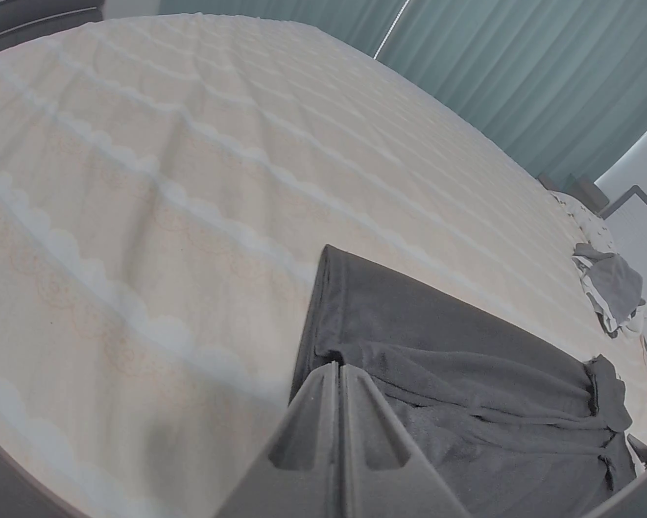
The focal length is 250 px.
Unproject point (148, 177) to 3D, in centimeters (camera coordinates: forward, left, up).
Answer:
(15.1, 12.2, 5.4)

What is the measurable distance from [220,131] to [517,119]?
5.752 ft

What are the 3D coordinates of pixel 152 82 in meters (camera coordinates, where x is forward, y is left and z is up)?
(0.214, 0.197, 0.194)

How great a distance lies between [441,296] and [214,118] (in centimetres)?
26.2

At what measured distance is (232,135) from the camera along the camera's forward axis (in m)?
0.213

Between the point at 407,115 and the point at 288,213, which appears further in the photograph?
the point at 407,115

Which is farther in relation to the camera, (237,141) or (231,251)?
(237,141)

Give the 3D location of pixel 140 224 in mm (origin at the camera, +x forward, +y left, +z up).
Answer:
(133, 110, 19)

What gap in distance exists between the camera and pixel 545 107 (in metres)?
1.031

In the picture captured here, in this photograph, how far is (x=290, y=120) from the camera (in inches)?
10.64

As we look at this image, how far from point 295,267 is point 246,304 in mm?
42

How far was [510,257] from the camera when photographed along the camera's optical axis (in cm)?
32.8

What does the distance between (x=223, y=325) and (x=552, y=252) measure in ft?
2.215

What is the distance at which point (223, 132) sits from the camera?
8.28 inches

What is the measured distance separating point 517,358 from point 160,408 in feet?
0.899

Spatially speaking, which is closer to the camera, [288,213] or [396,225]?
[288,213]

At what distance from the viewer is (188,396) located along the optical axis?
0.102 meters

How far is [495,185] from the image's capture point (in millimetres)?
522

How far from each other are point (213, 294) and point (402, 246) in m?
0.166

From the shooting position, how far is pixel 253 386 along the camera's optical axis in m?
0.117

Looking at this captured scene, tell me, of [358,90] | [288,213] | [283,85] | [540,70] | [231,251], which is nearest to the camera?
[231,251]

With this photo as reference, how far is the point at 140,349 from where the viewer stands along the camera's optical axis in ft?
0.336

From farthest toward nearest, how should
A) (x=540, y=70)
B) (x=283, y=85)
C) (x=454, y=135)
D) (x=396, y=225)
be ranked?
(x=540, y=70)
(x=454, y=135)
(x=283, y=85)
(x=396, y=225)
